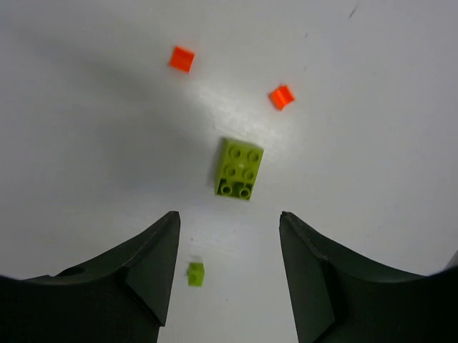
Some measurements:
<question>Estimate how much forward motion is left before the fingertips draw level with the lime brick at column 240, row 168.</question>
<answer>Looks like 7.7 cm.</answer>
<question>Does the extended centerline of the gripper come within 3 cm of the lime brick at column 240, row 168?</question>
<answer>No</answer>
